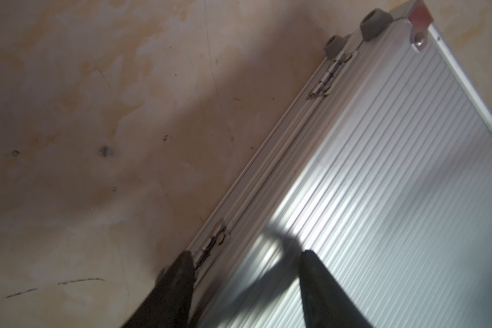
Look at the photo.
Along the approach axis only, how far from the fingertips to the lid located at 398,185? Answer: Around 2.1 cm forward.
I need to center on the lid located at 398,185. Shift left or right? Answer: Right, judging by the image.
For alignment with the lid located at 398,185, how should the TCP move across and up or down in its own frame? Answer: Move 7.6 cm right and 2.4 cm up.
